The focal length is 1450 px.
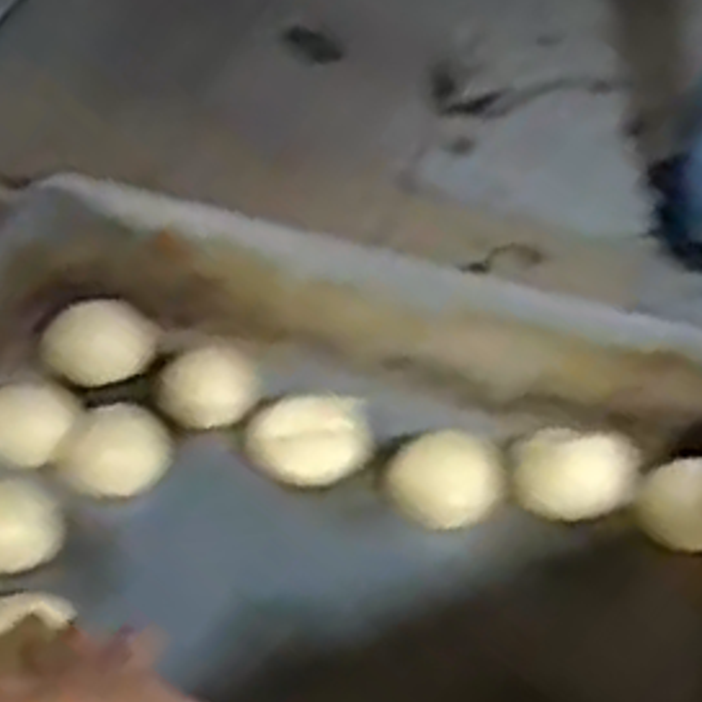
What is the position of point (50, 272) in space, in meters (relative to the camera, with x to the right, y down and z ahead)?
(-0.163, -0.043, 0.786)

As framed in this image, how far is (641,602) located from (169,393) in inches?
10.10

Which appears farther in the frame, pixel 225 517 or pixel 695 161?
pixel 695 161

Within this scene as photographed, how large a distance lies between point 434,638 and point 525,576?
56 millimetres

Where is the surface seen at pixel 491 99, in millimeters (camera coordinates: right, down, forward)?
(221, -399, 2434)

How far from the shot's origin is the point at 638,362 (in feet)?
2.499

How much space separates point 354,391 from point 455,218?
4.858ft

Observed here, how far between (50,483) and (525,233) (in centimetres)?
160.8

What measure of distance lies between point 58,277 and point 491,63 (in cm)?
185.8

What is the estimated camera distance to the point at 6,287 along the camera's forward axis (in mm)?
766

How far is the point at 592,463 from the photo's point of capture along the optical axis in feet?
2.431

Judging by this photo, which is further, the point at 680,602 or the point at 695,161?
the point at 695,161

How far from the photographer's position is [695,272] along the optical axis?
7.228 feet

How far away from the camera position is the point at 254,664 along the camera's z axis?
0.676 meters

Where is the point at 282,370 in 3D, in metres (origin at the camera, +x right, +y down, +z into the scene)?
(-0.036, 0.010, 0.764)

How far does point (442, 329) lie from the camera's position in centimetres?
76.7

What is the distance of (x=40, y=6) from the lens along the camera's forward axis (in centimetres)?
252.7

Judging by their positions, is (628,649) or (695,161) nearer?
(628,649)

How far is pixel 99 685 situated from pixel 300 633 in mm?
199

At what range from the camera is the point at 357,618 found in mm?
701

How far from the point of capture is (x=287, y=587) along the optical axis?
0.703 metres
